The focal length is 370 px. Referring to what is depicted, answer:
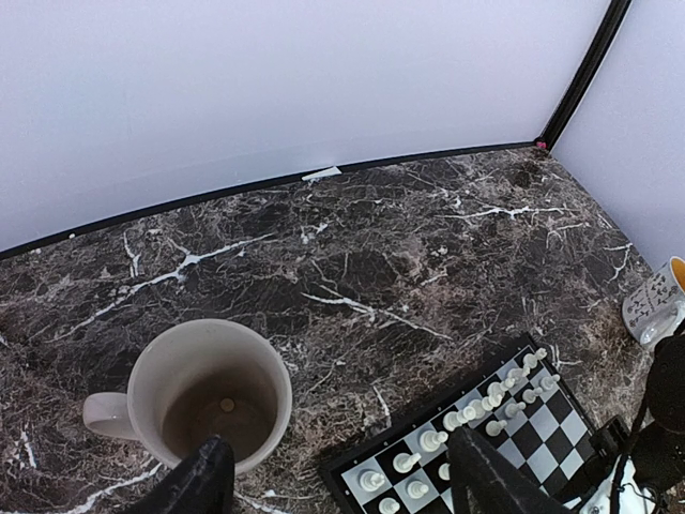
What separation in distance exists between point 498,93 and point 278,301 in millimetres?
532

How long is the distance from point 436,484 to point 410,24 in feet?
1.690

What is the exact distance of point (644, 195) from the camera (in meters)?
0.572

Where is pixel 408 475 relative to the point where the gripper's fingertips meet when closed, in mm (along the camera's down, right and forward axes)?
(133, 62, 182)

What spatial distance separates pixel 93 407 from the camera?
0.176 m

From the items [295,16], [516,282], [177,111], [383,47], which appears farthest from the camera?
[516,282]

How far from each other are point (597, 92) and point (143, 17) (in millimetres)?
847

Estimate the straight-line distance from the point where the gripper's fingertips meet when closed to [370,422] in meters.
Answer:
0.248

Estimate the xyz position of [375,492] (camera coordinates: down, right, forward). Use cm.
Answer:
(19.5, 3.5, 26.4)

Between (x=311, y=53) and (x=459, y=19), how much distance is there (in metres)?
0.224

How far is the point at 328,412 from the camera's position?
31.8cm

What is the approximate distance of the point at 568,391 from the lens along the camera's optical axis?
34.4 centimetres

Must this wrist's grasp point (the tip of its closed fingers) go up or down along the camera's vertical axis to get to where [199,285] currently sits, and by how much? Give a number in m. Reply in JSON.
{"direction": "up", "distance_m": 0.025}

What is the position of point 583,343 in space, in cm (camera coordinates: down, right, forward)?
(11.4, 33.6, 40.6)

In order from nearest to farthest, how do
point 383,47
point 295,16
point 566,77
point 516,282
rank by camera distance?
point 295,16, point 383,47, point 516,282, point 566,77

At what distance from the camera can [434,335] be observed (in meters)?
0.384

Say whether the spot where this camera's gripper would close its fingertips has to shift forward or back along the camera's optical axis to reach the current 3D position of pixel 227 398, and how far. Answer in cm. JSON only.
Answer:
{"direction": "forward", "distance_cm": 20.3}

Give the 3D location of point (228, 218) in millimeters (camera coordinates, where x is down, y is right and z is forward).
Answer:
(-48, -128, 437)

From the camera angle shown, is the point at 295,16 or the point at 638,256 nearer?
the point at 295,16

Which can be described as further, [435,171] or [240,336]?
[435,171]

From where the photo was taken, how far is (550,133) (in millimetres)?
734

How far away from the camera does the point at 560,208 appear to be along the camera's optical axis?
57.7 centimetres

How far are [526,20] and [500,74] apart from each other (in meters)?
0.109

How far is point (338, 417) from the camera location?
31.7 centimetres

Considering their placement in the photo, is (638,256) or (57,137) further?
(638,256)

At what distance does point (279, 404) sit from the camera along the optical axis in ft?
0.640

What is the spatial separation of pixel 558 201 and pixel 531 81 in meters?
0.238
